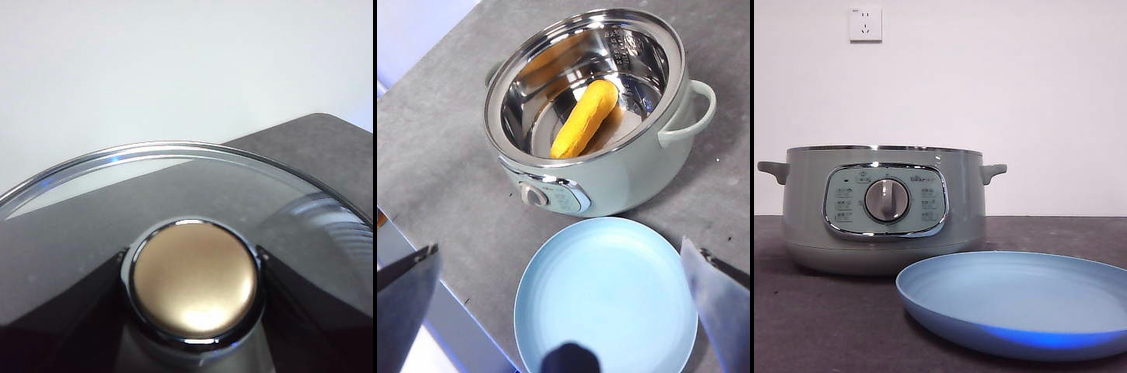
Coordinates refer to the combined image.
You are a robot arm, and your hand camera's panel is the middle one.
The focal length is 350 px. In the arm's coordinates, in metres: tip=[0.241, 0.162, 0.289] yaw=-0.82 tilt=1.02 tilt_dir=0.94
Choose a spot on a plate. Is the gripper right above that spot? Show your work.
Plate: pixel (544, 312)
Where the gripper would land: (646, 367)
Offset right in the picture ≈ -0.109 m
Offset up in the picture ≈ 0.062 m
Picture right, in the arm's axes = (cos(yaw), sin(yaw)) = (cos(-0.82), sin(-0.82)) = (0.682, -0.731)
Picture up, in the arm's axes = (-sin(yaw), cos(yaw)) = (0.731, 0.682)
Move = offset right × picture right + offset up × picture up = -0.109 × (0.682, -0.731) + 0.062 × (0.731, 0.682) = (-0.029, 0.122) m
Goal = tip + move = (0.241, 0.162) + (-0.029, 0.122) = (0.212, 0.284) m
Length of the move = √((-0.029)² + 0.122²) = 0.125 m
Lined up (within 0.02 m)? 0.125 ≥ 0.02, so no
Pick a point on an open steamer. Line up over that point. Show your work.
Open steamer: pixel (621, 182)
Where the gripper would land: (646, 367)
Offset right in the picture ≈ 0.005 m (as if seen from straight overhead; perspective puts the point's pixel left of the landing spot)
Offset up in the picture ≈ 0.164 m
Picture right, in the arm's axes = (cos(yaw), sin(yaw)) = (cos(-0.82), sin(-0.82)) = (0.682, -0.731)
Picture up, in the arm's axes = (-sin(yaw), cos(yaw)) = (0.731, 0.682)
Move = offset right × picture right + offset up × picture up = 0.005 × (0.682, -0.731) + 0.164 × (0.731, 0.682) = (0.123, 0.108) m
Goal = tip + move = (0.241, 0.162) + (0.123, 0.108) = (0.364, 0.270) m
Length of the move = √(0.123² + 0.108²) = 0.164 m
Already lined up (within 0.02 m)? 0.164 ≥ 0.02, so no
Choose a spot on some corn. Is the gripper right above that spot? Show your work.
Corn: pixel (584, 118)
Where the gripper would land: (646, 367)
Offset right in the picture ≈ -0.031 m
Offset up in the picture ≈ 0.264 m
Picture right, in the arm's axes = (cos(yaw), sin(yaw)) = (cos(-0.82), sin(-0.82)) = (0.682, -0.731)
Picture up, in the arm's axes = (-sin(yaw), cos(yaw)) = (0.731, 0.682)
Move = offset right × picture right + offset up × picture up = -0.031 × (0.682, -0.731) + 0.264 × (0.731, 0.682) = (0.172, 0.203) m
Goal = tip + move = (0.241, 0.162) + (0.172, 0.203) = (0.413, 0.365) m
Length of the move = √(0.172² + 0.203²) = 0.266 m
Lined up (within 0.02 m)? 0.266 ≥ 0.02, so no
